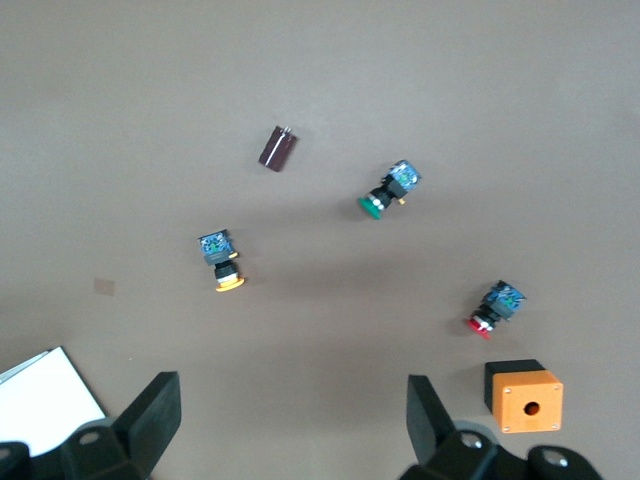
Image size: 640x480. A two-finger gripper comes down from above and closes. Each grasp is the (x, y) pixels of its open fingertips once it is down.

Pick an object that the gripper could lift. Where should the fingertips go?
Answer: [[261, 139], [295, 159]]

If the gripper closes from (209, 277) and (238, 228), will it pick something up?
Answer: Yes

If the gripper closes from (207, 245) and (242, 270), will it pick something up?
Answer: No

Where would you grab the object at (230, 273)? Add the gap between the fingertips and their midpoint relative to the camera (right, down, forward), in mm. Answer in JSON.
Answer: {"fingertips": [[209, 272], [243, 242]], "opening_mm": 65, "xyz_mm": [-131, 22, 528]}

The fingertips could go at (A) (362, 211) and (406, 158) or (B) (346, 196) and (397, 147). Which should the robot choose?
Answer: A

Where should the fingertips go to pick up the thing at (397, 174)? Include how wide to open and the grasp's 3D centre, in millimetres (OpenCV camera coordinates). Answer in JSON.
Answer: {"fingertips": [[373, 175], [406, 206]], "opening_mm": 61, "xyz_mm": [88, -66, 505]}

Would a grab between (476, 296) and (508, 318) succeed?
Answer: Yes

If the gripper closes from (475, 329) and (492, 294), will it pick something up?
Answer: No

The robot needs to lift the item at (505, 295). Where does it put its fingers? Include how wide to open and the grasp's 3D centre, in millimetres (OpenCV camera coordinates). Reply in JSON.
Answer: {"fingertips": [[468, 329], [516, 284]], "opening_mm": 90, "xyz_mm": [236, 92, 536]}

